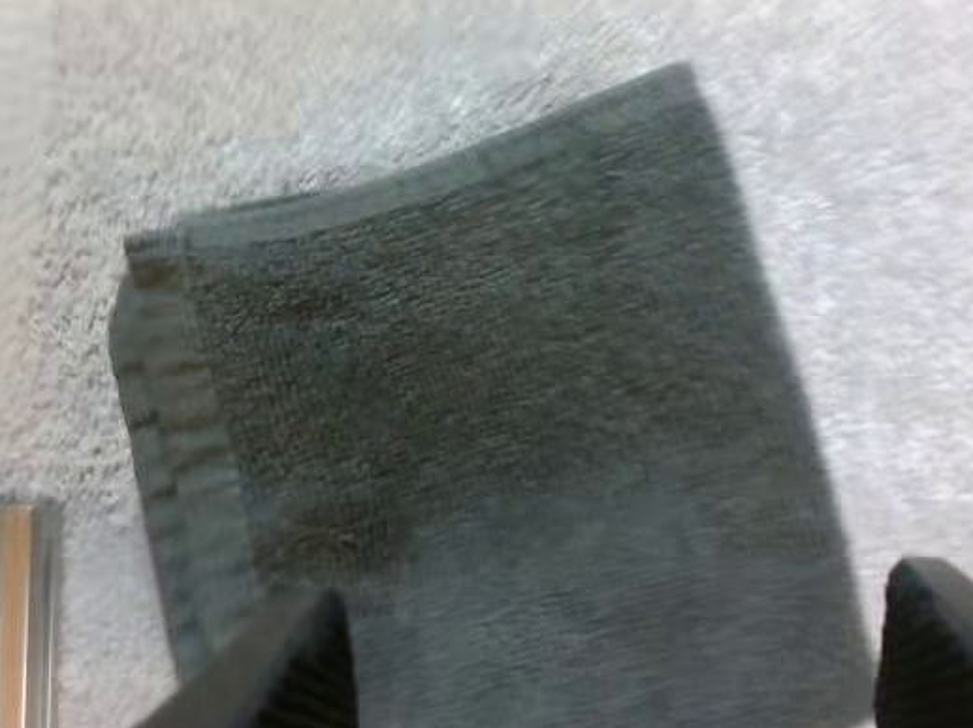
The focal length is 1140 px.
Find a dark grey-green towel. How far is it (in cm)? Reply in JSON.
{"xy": [478, 392], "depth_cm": 25.6}
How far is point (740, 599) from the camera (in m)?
0.252
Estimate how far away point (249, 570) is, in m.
0.254
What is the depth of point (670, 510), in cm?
25.2
